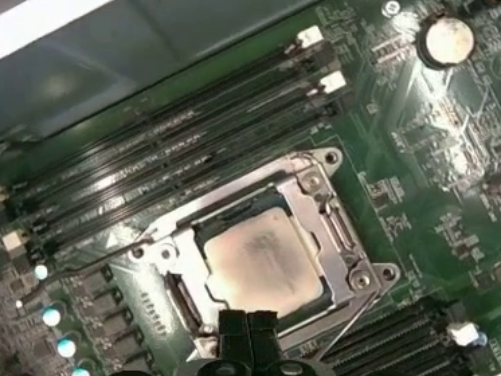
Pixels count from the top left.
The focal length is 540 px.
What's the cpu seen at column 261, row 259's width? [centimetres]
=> 4.4 centimetres.
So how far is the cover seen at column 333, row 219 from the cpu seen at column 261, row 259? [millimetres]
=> 35 millimetres.
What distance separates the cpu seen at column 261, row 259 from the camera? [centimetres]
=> 22.4 centimetres.
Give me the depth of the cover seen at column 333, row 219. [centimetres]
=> 22.5 centimetres.
